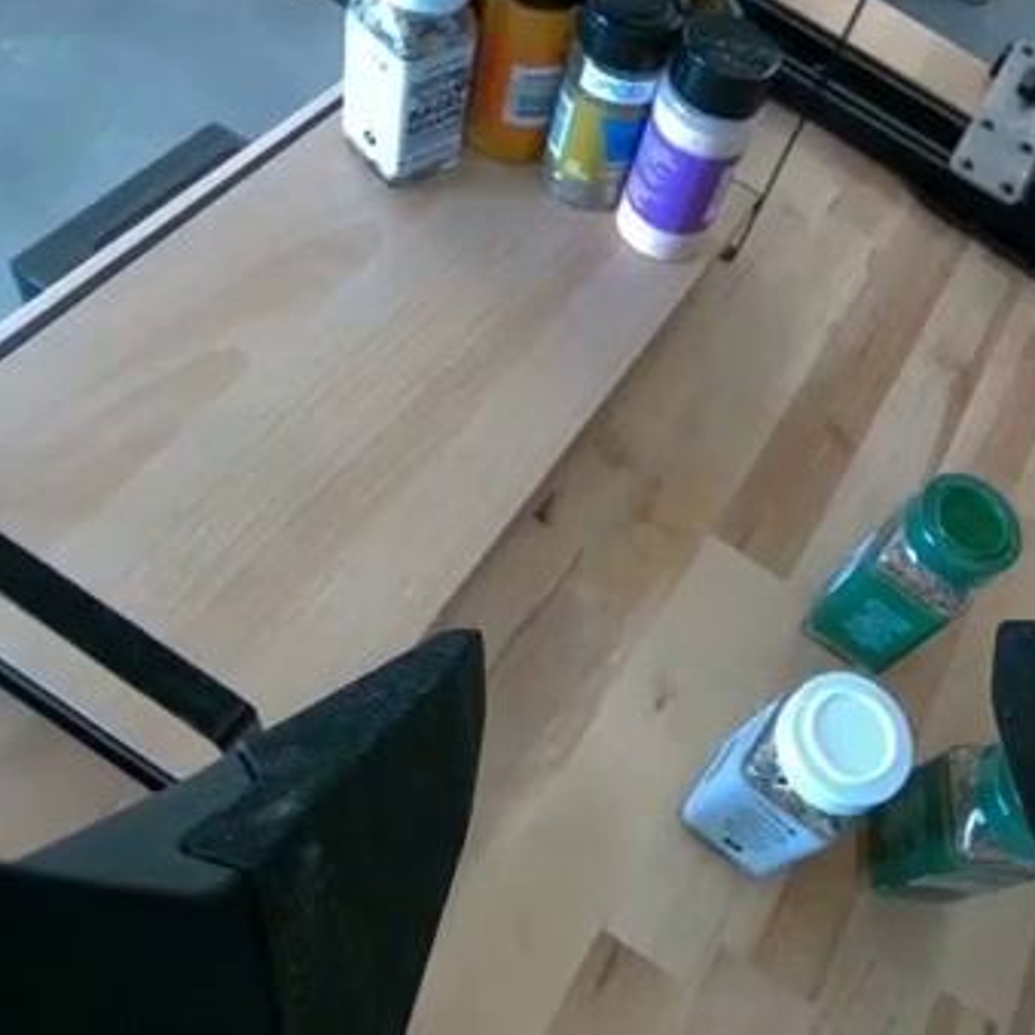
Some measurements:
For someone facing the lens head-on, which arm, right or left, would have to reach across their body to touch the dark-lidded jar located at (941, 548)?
right

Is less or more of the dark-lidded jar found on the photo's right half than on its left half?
more

